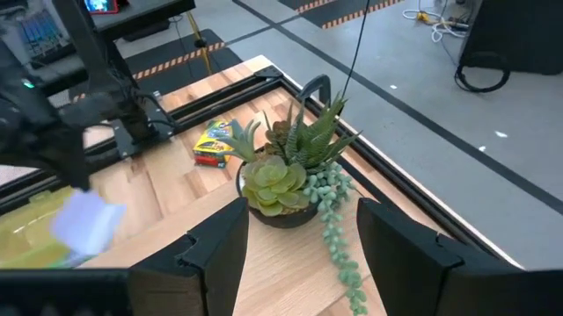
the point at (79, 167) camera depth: 14.2 in
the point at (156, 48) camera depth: 117.6 in
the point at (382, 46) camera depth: 99.8 in
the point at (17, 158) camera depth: 12.8 in
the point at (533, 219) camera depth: 53.2 in
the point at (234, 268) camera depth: 3.3 in
